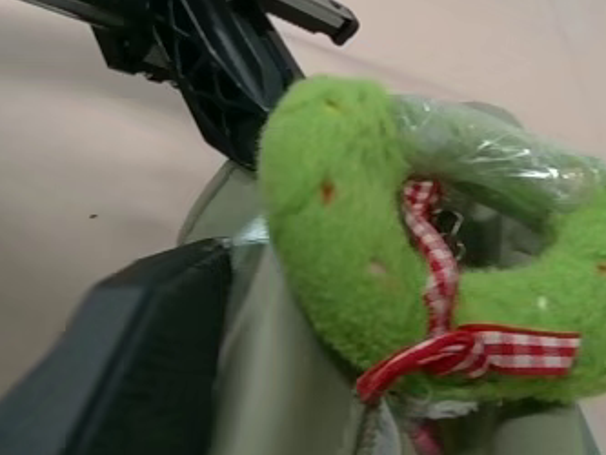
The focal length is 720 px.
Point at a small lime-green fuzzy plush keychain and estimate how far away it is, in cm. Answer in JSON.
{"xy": [603, 299], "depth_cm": 10.0}
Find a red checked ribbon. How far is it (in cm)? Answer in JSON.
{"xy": [477, 348], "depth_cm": 9.5}
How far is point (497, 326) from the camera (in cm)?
9.6
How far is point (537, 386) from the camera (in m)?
0.097
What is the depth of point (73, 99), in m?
0.345
